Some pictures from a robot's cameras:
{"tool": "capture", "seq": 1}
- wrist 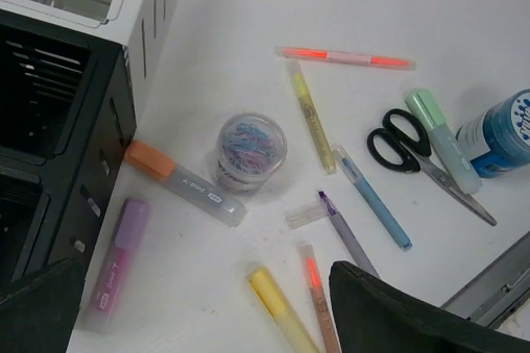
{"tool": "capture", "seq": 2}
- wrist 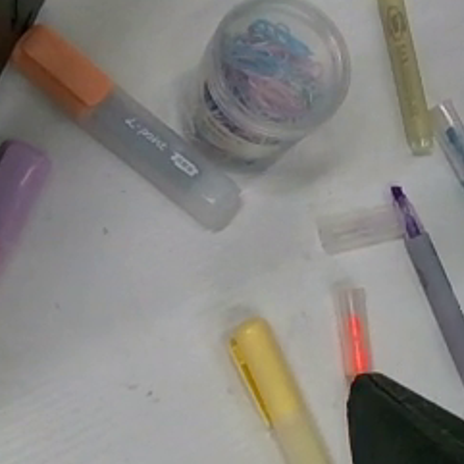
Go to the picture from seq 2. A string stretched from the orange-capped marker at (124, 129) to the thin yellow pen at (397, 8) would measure 15.1 cm.
